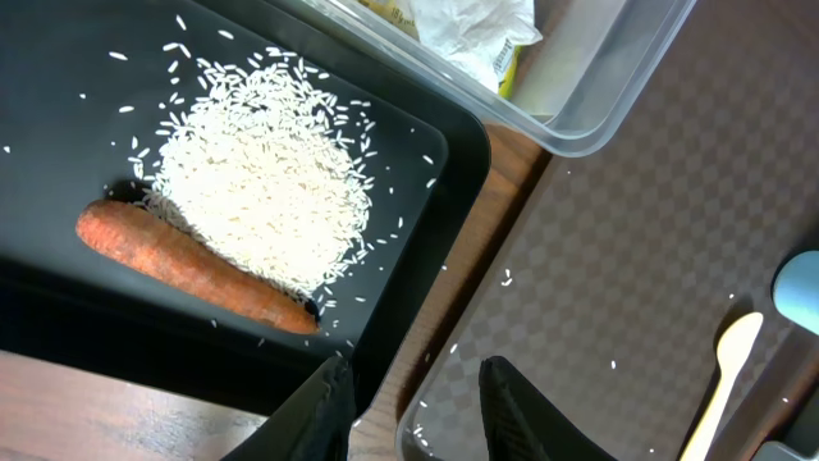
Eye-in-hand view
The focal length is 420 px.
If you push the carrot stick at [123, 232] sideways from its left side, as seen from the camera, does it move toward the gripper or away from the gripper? Toward the gripper.
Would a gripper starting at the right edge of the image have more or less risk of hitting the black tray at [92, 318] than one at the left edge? Less.
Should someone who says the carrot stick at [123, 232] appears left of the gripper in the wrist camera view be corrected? No.
